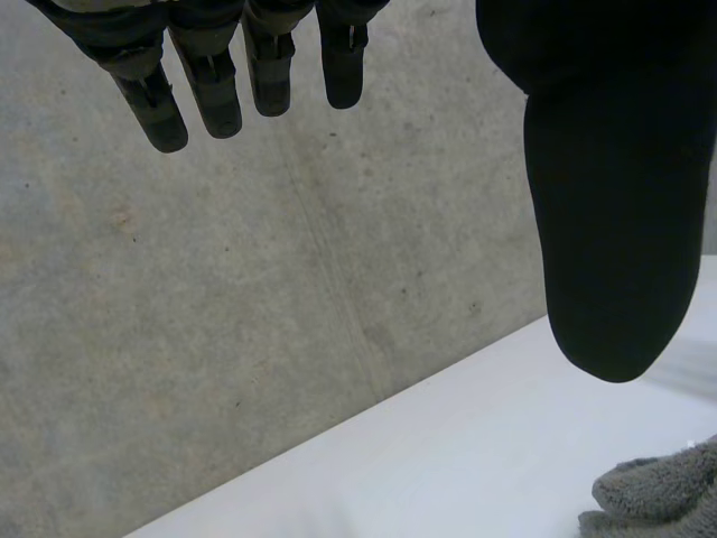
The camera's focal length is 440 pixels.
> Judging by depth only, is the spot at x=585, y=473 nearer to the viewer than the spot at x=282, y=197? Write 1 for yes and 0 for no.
1
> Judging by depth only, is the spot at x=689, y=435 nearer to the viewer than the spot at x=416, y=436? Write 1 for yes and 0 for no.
1
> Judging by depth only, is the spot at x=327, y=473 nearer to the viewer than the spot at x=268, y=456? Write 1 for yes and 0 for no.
1
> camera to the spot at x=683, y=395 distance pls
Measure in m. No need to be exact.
0.47 metres
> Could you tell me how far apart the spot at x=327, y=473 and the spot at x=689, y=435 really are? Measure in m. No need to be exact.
0.40 metres
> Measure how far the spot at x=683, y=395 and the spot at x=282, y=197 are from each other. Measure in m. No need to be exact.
0.56 metres
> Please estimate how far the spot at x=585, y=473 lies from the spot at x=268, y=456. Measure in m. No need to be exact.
0.45 metres
